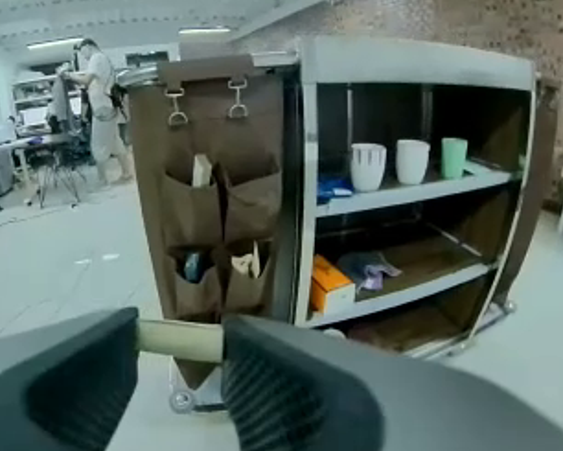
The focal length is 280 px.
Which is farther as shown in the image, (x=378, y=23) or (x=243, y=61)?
(x=378, y=23)

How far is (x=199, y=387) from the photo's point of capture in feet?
2.513

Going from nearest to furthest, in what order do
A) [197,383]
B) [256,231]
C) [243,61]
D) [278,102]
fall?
[243,61] → [278,102] → [256,231] → [197,383]

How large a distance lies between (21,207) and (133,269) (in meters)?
2.041

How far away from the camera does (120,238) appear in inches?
71.19

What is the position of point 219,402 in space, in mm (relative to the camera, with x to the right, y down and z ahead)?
(-145, 520, 757)

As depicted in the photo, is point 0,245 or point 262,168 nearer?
point 262,168

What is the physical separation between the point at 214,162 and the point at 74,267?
61.82 inches

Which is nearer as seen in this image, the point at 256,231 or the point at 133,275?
the point at 256,231

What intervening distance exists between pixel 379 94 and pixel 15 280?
85.30 inches

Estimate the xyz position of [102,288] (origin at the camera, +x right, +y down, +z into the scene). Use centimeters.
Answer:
(-95.4, 38.7, 131.7)

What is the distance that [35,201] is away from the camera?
7.432 ft

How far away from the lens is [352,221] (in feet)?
3.641

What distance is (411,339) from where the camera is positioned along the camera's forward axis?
3.244 ft

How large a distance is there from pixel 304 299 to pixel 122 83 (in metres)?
0.558

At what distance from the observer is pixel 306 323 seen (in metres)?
0.679

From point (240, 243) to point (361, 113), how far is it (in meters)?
0.673

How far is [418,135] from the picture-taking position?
1.060 m

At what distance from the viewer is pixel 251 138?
18.31 inches

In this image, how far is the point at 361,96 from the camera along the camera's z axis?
91.9 centimetres

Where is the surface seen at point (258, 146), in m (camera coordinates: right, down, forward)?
(-0.036, -0.137, 0.477)

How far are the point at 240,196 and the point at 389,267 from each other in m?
0.580

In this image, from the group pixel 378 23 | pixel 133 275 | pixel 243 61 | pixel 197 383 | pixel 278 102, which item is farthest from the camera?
pixel 378 23
